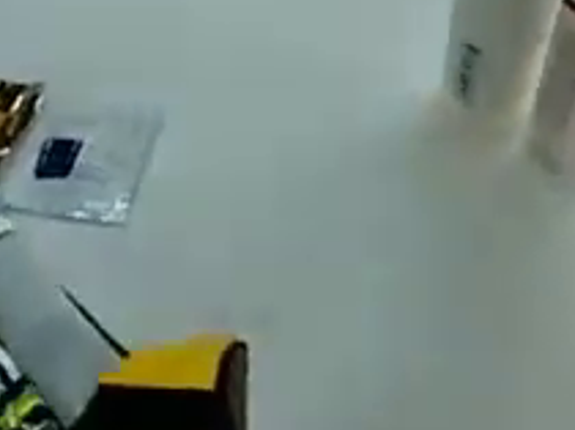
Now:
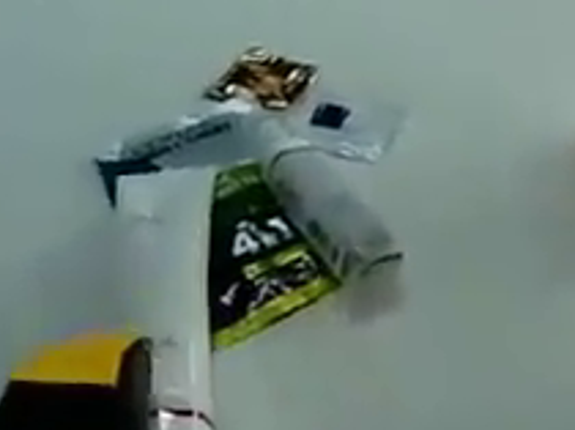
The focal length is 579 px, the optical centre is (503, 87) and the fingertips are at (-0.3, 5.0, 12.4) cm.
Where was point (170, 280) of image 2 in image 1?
out of view
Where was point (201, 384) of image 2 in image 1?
out of view
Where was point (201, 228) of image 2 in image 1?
out of view
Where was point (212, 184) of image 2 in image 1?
out of view
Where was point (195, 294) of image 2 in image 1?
out of view
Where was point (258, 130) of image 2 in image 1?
out of view
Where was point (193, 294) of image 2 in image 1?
out of view
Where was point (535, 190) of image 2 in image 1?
[362, 208]
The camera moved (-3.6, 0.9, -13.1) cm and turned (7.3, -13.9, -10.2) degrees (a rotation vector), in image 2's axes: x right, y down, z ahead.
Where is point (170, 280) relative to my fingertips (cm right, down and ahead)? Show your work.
Same point in image 1: out of view, so can't triangulate
Depth by eye ≈ 22.1 cm
Right of the camera ≈ -15.1 cm
Down from the camera ≈ 8.8 cm
Offset = (right, down, depth) − fingertips = (-15.1, 8.8, 22.1) − (-0.3, 5.0, 12.4) = (-14.8, 3.8, 9.7) cm
Is that point where the fingertips would close? no
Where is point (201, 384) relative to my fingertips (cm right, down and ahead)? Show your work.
Same point in image 1: out of view, so can't triangulate
Depth by eye ≈ 18.6 cm
Right of the camera ≈ -12.1 cm
Down from the camera ≈ 11.9 cm
Offset = (right, down, depth) − fingertips = (-12.1, 11.9, 18.6) − (-0.3, 5.0, 12.4) = (-11.8, 6.9, 6.2) cm
Is that point where the fingertips would close? no
